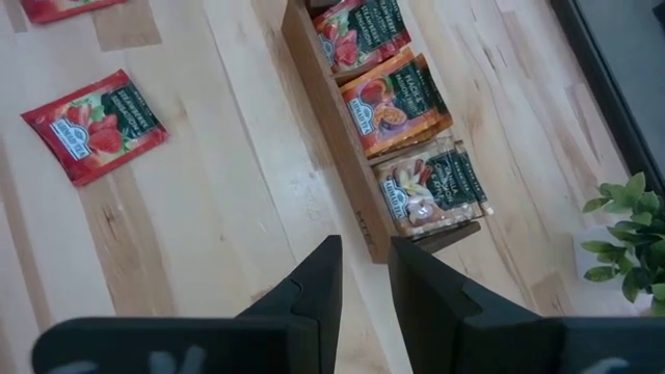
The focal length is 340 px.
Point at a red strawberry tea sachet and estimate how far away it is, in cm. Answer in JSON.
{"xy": [98, 128], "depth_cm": 25.3}
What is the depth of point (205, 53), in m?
0.30
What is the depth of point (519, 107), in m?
0.40
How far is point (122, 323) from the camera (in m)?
0.04
